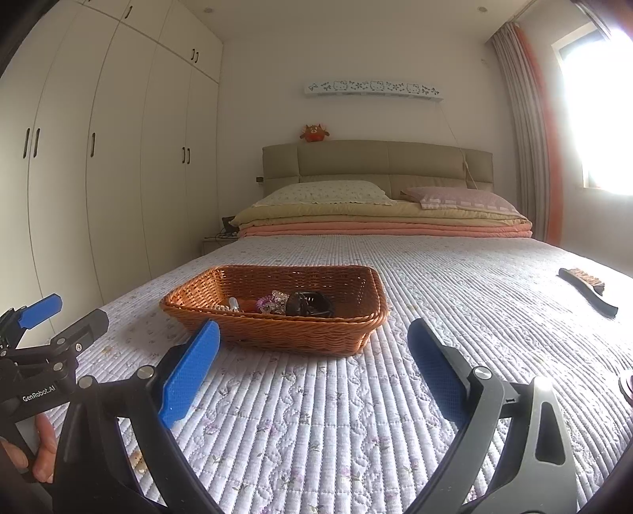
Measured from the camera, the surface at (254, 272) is 42.0 centimetres away.
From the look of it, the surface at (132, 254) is 109.2 centimetres from the camera.
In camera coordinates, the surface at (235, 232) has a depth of 189.2 centimetres.
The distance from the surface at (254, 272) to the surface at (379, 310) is 25.0 centimetres.
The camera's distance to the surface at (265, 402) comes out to 19.6 centimetres.
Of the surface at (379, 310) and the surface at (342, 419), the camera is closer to the surface at (342, 419).
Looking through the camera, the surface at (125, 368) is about 21.0 centimetres away.
